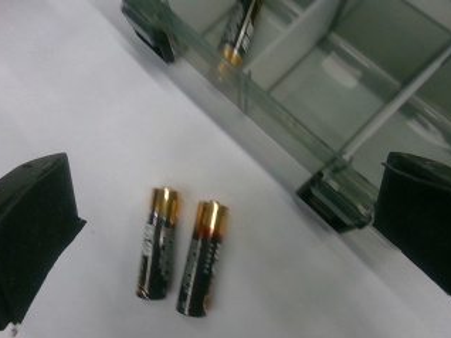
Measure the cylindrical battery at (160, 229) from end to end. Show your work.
Physical size: about 4.8 cm
Edges: (151, 298), (166, 188)
Apparent size = sqrt((166 - 151)^2 + (298 - 188)^2) = 111 px
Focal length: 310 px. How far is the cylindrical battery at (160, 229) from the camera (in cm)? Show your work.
Distance = focal length * physical size / apparent size = 310 * 4.8 / 111 = 13.4 cm
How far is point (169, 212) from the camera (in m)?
0.139
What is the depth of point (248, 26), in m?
0.152
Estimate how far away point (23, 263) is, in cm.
6.4
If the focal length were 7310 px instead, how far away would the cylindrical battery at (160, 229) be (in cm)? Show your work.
Distance = focal length * physical size / apparent size = 7310 * 4.8 / 111 = 316.1 cm
